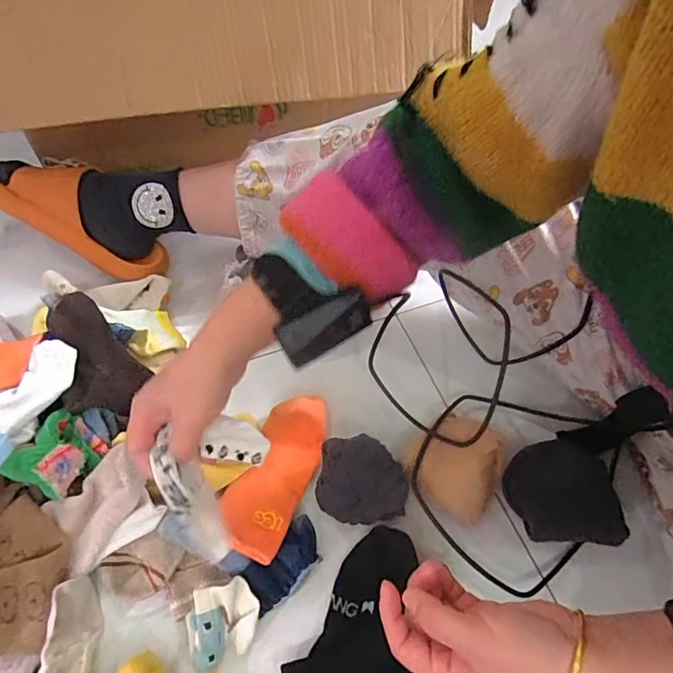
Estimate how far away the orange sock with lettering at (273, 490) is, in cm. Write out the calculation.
Opposite edges: (313, 395), (238, 552)
Real size ≈ 17.3 cm
Size in pixels = √((313 - 238)² + (552 - 395)²) = 174 px
Focal length ≈ 480 px
Distance = focal length · real size / size in pixels = 480 · 17.3 / 174 = 47.7 cm
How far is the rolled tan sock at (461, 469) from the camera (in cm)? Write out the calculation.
Opposite edges: (410, 443), (495, 491)
Real size ≈ 9.9 cm
Size in pixels = √((495 - 410)² + (491 - 443)²) = 98 px
Distance = focal length · real size / size in pixels = 480 · 9.9 / 98 = 48.5 cm
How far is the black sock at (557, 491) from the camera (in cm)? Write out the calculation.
Opposite edges: (503, 493), (617, 494)
Real size ≈ 11.2 cm
Size in pixels = √((617 - 503)² + (494 - 493)²) = 114 px
Distance = focal length · real size / size in pixels = 480 · 11.2 / 114 = 47.2 cm
